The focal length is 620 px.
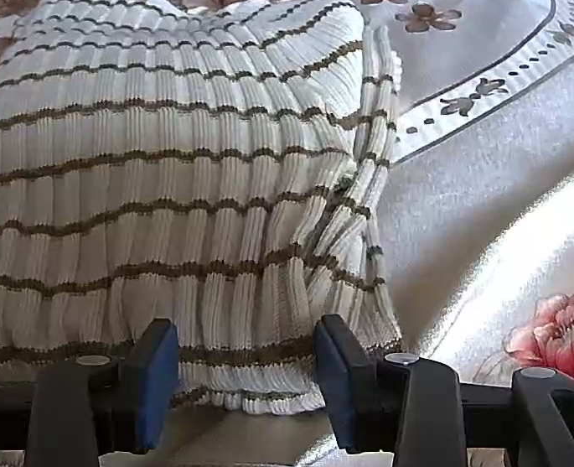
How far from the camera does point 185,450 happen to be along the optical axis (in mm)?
182

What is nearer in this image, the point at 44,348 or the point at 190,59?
the point at 44,348

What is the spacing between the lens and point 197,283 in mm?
185

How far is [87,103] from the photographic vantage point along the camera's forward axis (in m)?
0.238

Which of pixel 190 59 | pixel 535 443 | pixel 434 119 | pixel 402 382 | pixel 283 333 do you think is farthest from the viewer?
pixel 434 119

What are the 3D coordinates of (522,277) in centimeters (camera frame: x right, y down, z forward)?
(8.5, 1.7, 21.6)

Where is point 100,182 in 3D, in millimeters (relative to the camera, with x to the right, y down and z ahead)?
(-67, -18, 217)

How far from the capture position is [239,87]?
25.1 centimetres

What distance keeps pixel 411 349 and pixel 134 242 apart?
0.313 ft

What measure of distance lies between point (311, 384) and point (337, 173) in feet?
0.240

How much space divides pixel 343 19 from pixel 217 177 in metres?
0.123

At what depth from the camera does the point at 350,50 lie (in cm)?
27.1

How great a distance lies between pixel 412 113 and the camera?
12.02 inches

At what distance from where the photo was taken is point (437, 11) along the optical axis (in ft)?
1.263

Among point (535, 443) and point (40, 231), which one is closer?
point (535, 443)

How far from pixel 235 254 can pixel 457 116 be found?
0.161 metres

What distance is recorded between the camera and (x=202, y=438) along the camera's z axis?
0.185 m

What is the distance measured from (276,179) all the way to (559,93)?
18.3cm

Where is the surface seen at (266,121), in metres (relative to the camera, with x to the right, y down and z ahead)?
(-0.008, -0.042, 0.234)

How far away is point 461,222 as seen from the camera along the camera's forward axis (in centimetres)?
24.8

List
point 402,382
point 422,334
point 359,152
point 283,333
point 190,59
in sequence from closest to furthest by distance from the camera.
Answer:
point 402,382, point 283,333, point 422,334, point 359,152, point 190,59

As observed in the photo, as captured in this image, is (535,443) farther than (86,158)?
No

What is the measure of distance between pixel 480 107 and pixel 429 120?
0.029m
